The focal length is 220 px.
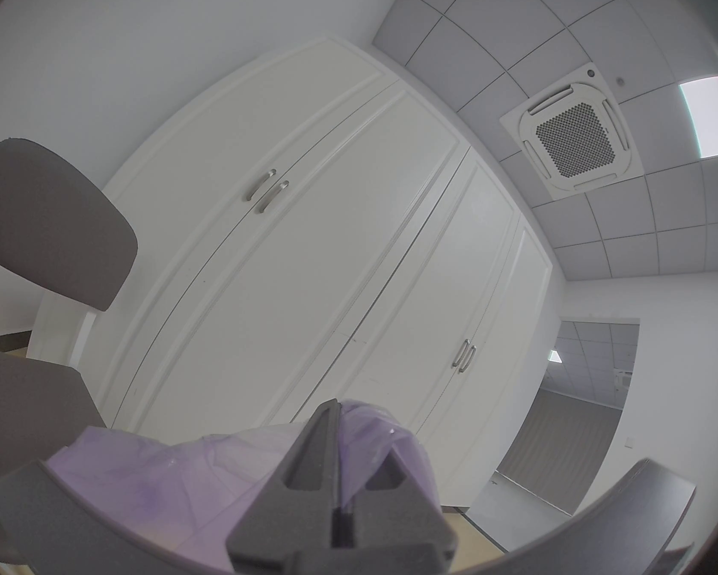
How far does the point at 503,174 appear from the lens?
1.792m

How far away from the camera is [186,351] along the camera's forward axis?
42.2cm

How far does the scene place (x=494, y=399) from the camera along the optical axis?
80.1cm

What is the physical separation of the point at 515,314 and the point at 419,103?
947 mm

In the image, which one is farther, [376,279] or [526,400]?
[526,400]

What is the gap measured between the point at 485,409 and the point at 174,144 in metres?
1.389

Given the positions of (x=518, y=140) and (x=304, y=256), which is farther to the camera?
(x=518, y=140)

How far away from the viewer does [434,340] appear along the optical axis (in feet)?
2.217

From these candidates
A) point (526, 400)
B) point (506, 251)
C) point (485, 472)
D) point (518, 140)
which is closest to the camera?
point (506, 251)

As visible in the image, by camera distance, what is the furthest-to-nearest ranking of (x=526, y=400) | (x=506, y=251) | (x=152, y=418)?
1. (x=526, y=400)
2. (x=506, y=251)
3. (x=152, y=418)

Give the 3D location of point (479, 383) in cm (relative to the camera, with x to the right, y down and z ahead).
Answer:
(46.6, 36.6, 75.9)

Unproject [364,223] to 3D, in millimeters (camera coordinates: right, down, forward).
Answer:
(17, -175, 598)

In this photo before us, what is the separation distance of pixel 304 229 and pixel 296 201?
3.03 inches

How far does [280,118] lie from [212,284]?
0.498 m

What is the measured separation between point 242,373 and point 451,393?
2.192 ft

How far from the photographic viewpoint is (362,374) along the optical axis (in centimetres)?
58.3

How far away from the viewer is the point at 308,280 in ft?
1.763

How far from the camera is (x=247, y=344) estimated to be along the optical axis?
47.8 cm

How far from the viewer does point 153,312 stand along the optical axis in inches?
15.52

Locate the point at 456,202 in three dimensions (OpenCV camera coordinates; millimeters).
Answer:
(349, -302, 734)

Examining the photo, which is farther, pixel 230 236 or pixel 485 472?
pixel 485 472

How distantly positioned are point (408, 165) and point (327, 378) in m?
0.690

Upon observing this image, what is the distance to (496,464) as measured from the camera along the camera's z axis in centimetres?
168.0
